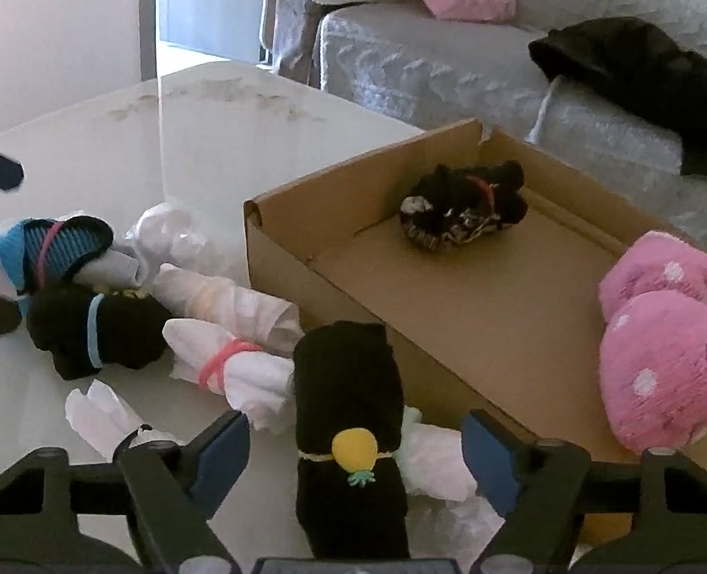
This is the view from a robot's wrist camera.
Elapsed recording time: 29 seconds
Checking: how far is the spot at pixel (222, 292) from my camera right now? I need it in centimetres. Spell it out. twenty-two centimetres
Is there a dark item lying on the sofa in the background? Yes, a dark item is lying on the sofa.
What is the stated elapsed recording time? 29 seconds
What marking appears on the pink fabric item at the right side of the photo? White dots
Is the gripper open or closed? It is open.
